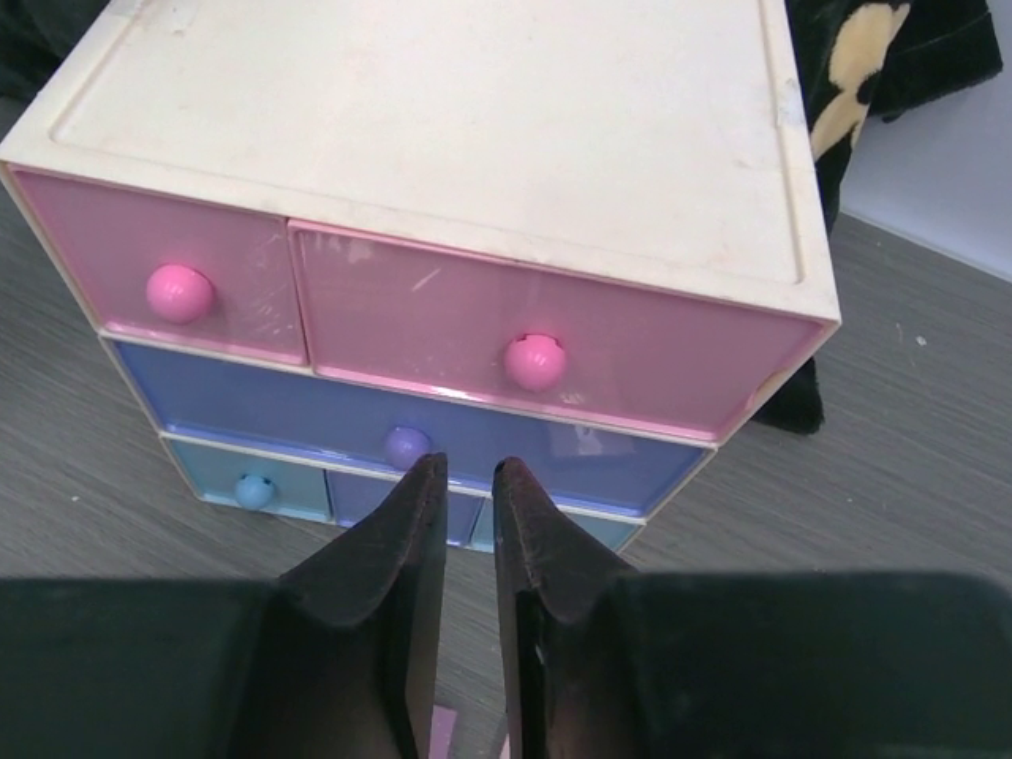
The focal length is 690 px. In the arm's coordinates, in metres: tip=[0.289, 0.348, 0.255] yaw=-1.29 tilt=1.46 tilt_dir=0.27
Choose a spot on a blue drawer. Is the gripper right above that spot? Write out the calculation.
Blue drawer: pixel (337, 422)
Going straight down, the gripper lands at: (423, 681)
Error right in the image ≈ -0.043 m
Error up in the image ≈ 0.074 m
Image right, in the arm's axes = (cos(yaw), sin(yaw)) = (cos(-1.29), sin(-1.29)) = (0.277, -0.961)
Image up, in the arm's axes = (-sin(yaw), cos(yaw)) = (0.961, 0.277)
Move = error right × image right + error up × image up = -0.043 × (0.277, -0.961) + 0.074 × (0.961, 0.277) = (0.059, 0.062) m
Target = tip + move = (0.289, 0.348) + (0.059, 0.062) = (0.348, 0.410) m
Length of the move = √(0.059² + 0.062²) = 0.086 m
Lined up (within 0.02 m)? 0.086 ≥ 0.02, so no
